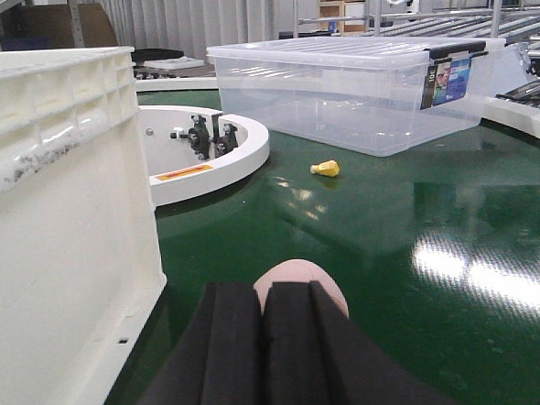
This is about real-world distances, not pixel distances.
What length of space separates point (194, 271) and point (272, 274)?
0.16 metres

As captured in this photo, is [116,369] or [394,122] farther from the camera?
[394,122]

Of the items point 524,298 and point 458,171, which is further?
point 458,171

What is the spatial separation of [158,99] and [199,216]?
1.00 meters

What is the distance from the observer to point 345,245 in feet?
1.67

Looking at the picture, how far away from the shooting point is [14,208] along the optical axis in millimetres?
232

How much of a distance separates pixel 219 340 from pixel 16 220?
0.19 meters

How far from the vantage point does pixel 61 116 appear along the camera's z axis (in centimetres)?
26.3

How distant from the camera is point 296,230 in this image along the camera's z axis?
0.55 meters

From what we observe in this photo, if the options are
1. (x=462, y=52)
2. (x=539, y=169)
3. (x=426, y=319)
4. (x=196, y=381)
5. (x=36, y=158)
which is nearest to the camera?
(x=196, y=381)

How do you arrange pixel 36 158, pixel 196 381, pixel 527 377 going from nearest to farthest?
pixel 196 381 < pixel 36 158 < pixel 527 377

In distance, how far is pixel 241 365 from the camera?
0.08 meters

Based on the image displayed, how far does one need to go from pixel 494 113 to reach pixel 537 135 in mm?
139

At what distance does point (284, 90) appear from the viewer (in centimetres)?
93.3

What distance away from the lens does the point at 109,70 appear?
315 millimetres

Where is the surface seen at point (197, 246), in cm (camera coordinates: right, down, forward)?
(-8.3, 5.0, 51.7)

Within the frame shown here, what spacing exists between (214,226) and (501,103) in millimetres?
710

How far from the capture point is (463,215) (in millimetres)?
563

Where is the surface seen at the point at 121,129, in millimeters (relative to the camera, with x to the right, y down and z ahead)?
(-117, -57, 354)

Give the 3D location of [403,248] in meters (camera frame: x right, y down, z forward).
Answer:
(0.144, 0.050, 0.496)

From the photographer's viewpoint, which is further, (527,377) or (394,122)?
(394,122)

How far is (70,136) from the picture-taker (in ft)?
0.88

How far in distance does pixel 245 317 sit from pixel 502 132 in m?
0.93
